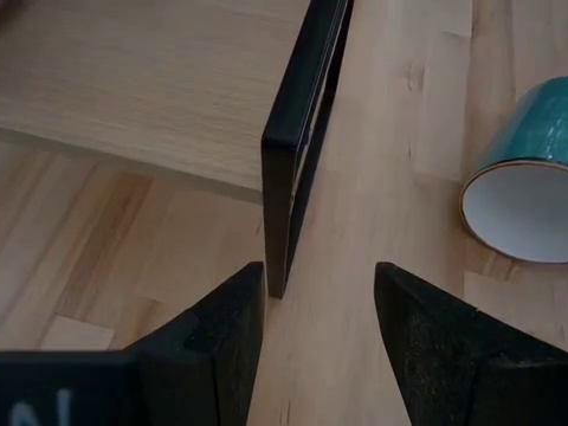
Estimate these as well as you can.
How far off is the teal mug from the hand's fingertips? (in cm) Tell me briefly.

My estimate: 21.0 centimeters.

